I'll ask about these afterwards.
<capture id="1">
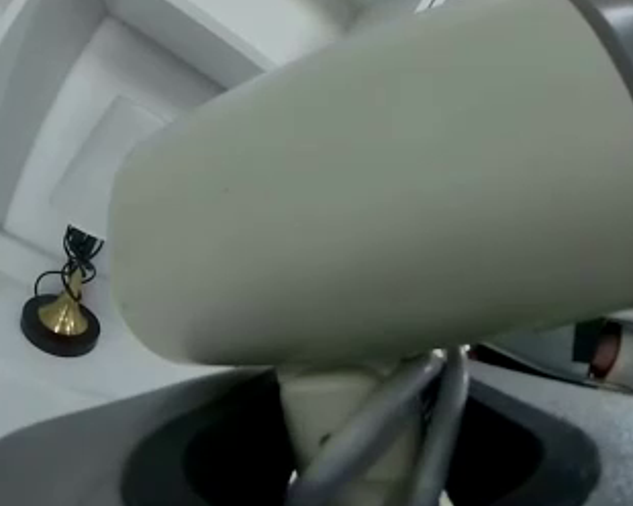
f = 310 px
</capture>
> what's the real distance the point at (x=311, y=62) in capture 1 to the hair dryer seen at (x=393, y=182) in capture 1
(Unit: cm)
3.7 cm.
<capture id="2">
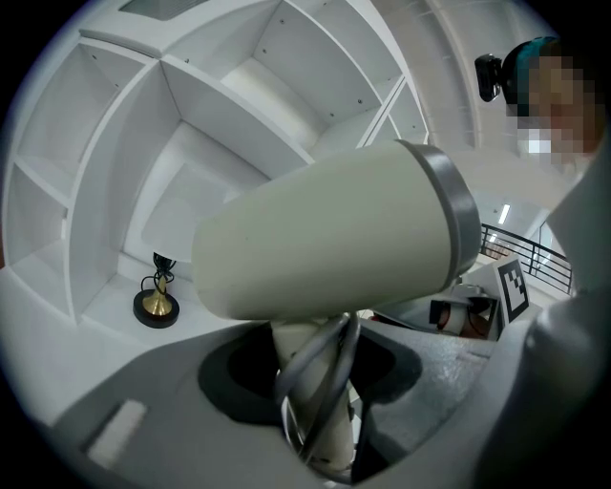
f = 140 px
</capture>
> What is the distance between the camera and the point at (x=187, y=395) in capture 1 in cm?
8.1 cm.
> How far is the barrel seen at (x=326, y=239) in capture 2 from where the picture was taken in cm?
5.4 cm.
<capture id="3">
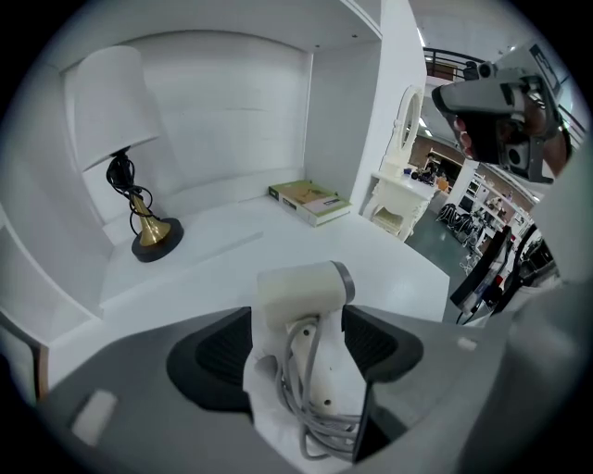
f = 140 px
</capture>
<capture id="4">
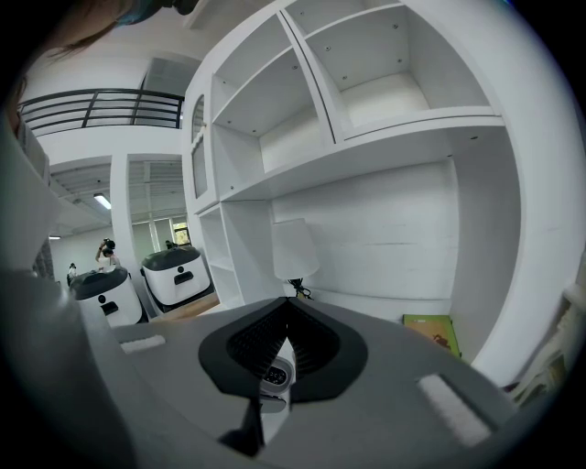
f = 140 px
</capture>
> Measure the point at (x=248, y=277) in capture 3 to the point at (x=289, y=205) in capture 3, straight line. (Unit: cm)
24.9 cm.
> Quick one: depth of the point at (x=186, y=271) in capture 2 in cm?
37.9 cm.
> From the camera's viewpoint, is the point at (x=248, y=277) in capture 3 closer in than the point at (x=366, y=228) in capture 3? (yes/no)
Yes.
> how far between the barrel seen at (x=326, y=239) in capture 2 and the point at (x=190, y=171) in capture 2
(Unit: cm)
29.8 cm.
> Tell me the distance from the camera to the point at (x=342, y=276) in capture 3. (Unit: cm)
16.9 cm.
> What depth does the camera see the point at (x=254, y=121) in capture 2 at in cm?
17.4 cm.
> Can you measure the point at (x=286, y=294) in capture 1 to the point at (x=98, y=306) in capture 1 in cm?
62.5 cm.
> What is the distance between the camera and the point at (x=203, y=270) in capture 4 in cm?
111.1 cm.
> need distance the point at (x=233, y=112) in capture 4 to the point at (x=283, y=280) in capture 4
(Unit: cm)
73.9 cm.
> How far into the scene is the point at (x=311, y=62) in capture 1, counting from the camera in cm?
6.2 cm.
